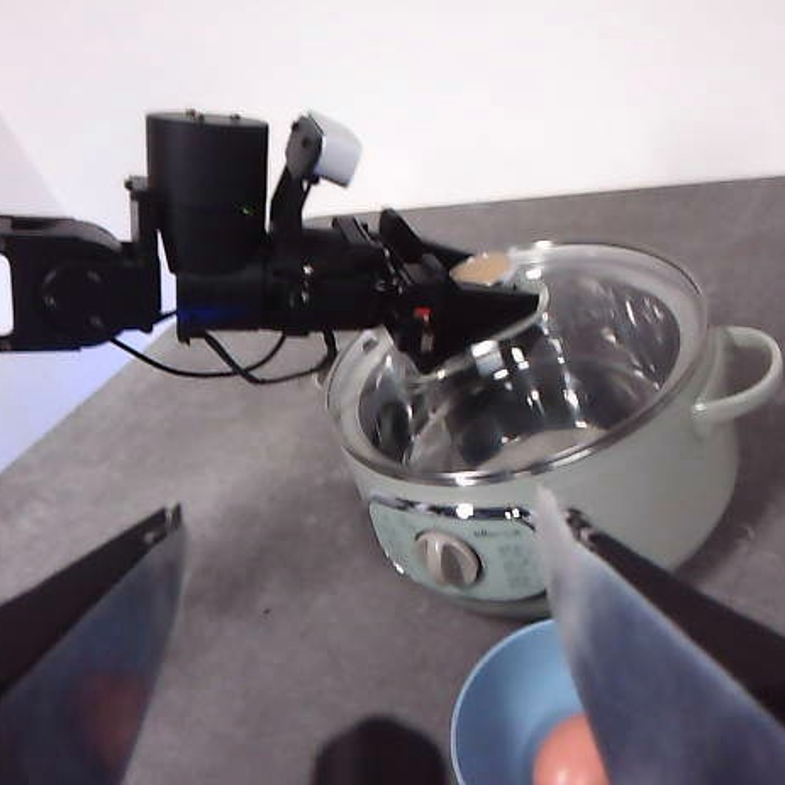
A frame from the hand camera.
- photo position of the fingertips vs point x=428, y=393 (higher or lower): Lower
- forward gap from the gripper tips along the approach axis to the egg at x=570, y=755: 16cm
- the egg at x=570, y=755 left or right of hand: Right
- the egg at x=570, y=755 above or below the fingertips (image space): Below
